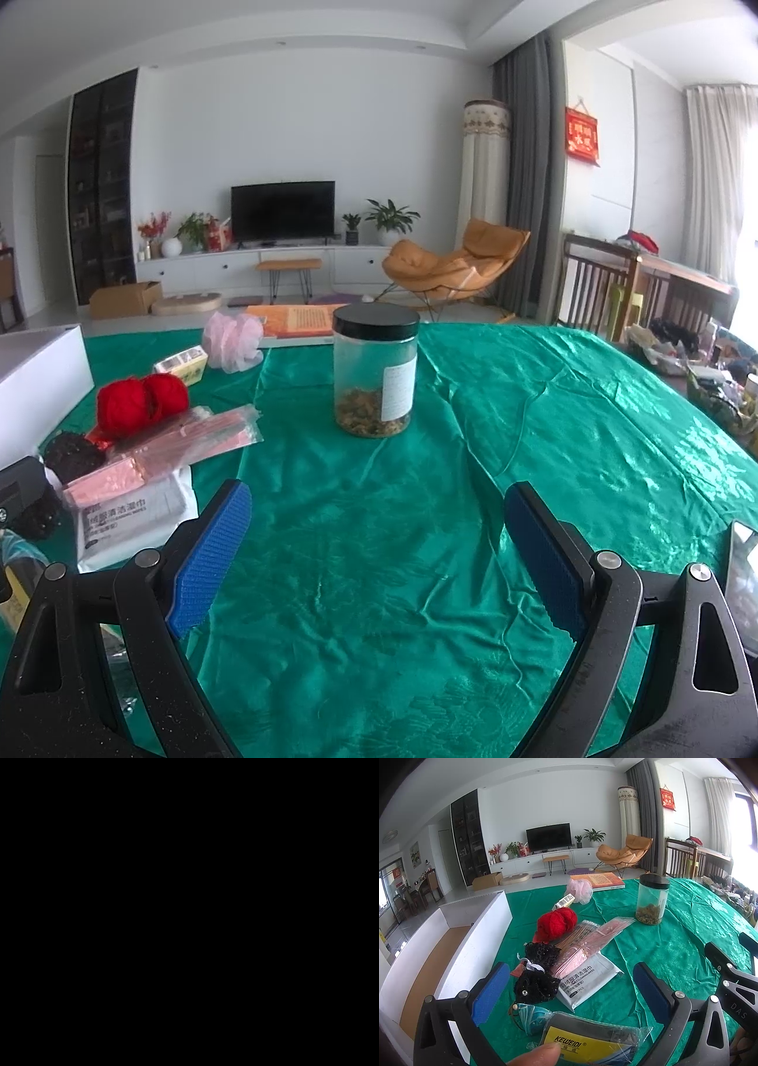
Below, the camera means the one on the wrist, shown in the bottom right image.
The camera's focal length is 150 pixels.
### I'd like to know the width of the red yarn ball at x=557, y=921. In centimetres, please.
5.8 centimetres

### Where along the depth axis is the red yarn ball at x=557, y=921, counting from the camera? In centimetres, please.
31.3 centimetres

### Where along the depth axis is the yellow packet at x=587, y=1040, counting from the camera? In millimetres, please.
118 millimetres

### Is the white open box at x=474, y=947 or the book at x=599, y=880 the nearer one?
the white open box

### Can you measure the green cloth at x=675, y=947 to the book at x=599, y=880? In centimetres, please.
40.8 centimetres

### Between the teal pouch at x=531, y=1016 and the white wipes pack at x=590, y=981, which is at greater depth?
the white wipes pack

